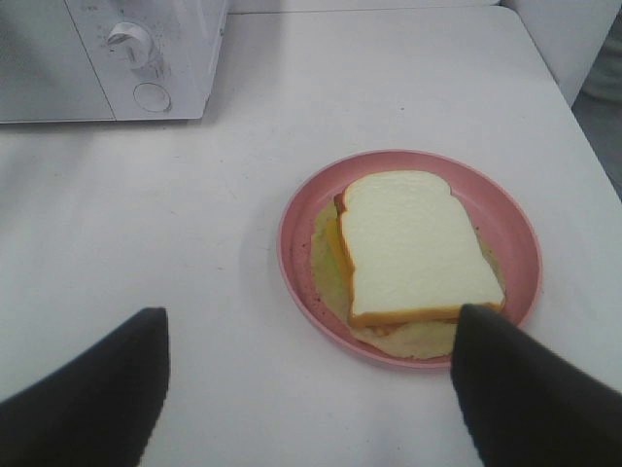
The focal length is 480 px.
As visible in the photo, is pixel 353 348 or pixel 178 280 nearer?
pixel 353 348

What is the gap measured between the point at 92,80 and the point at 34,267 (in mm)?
188

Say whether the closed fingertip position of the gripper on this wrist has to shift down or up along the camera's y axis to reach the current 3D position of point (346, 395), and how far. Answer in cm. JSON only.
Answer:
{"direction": "down", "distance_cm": 9.7}

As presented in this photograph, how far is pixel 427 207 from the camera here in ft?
1.260

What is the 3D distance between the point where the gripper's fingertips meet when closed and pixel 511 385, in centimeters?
4.7

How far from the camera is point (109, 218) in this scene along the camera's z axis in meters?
0.456

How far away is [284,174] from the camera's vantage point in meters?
0.485

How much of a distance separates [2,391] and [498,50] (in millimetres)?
627

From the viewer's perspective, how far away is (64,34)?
0.444 meters

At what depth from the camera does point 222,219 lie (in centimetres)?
45.1

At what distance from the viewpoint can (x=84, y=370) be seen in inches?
3.37

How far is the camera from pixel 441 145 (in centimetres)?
50.7

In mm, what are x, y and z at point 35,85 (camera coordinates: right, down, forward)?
(-272, -129, 486)

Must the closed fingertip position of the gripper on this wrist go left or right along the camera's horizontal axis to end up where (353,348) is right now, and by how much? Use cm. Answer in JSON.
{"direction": "right", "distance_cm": 3.0}

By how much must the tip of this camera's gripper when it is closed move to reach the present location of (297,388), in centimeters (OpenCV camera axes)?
(-0.9, 9.3, 22.9)

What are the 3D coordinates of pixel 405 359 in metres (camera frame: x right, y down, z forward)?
(0.068, 0.103, 0.348)

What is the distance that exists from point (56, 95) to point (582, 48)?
56.3 centimetres

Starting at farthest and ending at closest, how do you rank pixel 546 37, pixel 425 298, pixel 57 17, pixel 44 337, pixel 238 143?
pixel 546 37 → pixel 238 143 → pixel 57 17 → pixel 44 337 → pixel 425 298

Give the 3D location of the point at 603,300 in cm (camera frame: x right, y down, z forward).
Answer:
(23.3, 6.8, 39.0)

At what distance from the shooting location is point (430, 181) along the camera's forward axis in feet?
1.317

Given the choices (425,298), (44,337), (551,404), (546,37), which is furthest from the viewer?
(546,37)

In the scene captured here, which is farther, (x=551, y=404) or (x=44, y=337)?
(x=44, y=337)

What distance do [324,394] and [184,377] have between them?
103 millimetres

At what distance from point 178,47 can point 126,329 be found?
403mm

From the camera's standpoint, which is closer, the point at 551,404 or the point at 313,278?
the point at 551,404

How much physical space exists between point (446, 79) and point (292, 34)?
215mm

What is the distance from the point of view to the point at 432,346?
0.343 metres
